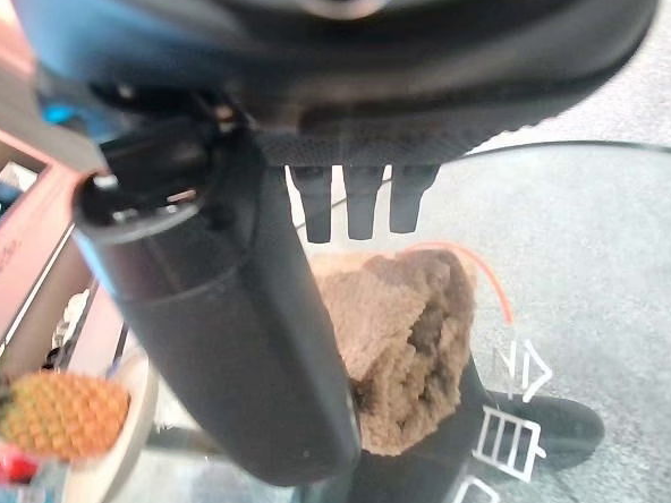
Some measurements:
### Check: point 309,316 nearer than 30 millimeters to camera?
No

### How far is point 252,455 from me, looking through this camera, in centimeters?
7.7

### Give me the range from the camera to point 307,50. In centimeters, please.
4.3

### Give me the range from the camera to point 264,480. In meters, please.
0.085

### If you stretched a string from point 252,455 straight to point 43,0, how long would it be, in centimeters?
8.6

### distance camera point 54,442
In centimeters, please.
30.3

